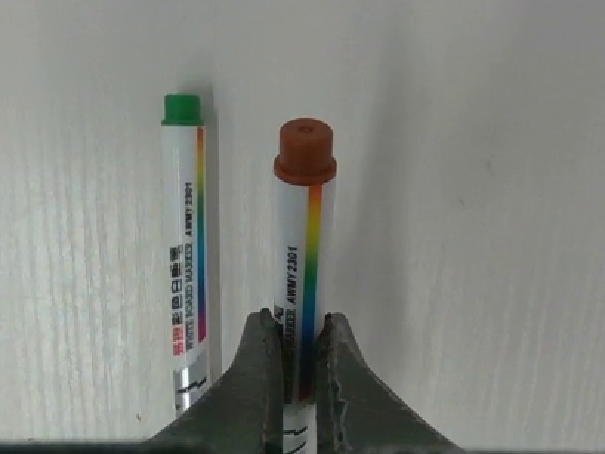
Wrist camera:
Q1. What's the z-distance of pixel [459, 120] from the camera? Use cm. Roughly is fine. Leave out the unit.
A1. 17

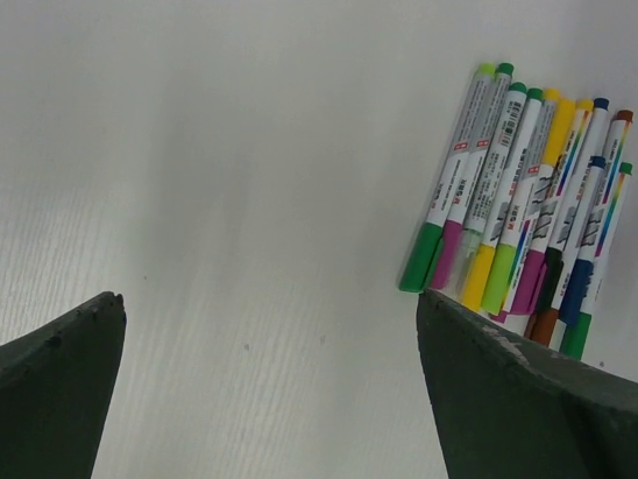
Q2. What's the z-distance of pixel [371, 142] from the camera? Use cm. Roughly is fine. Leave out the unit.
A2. 29

